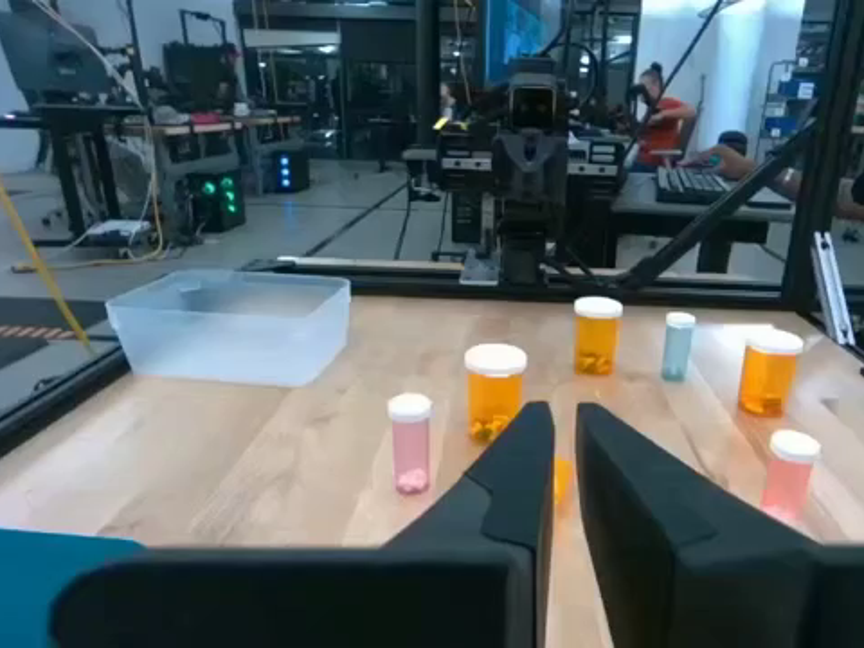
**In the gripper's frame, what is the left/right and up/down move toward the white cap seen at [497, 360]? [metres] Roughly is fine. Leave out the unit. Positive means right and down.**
[-0.02, 0.11]

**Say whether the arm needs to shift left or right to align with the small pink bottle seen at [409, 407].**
left

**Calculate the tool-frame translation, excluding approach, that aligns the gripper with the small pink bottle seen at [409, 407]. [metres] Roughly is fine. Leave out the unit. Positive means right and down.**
[-0.07, 0.11]

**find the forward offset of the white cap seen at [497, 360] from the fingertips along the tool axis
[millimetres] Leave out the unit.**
291

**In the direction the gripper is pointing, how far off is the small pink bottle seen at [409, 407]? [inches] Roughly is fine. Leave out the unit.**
9

